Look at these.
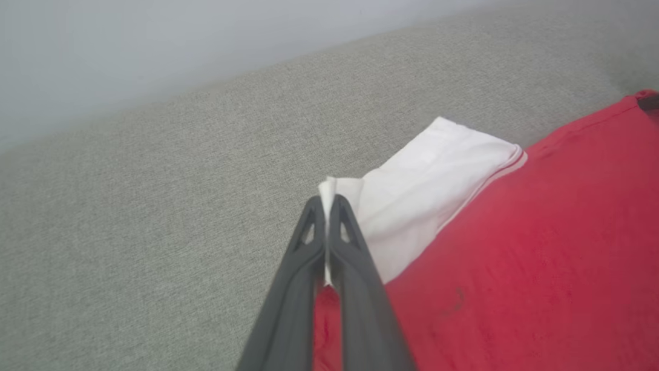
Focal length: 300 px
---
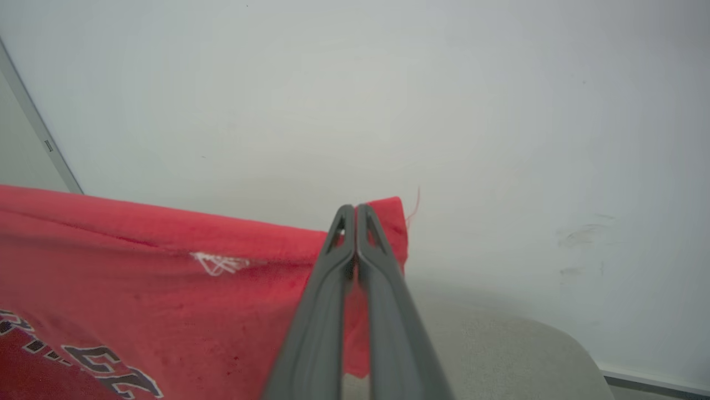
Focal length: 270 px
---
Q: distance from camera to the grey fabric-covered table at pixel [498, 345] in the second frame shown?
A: 44.1 cm
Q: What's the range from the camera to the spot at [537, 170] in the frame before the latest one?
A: 24.0 cm
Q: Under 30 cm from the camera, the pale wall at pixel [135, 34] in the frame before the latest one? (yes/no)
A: no
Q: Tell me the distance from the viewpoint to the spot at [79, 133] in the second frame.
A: 76.4 cm
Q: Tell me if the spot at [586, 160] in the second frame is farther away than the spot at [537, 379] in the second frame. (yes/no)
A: yes
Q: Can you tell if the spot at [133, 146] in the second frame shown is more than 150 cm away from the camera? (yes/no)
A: no
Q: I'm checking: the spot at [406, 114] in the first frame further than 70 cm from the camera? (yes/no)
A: no
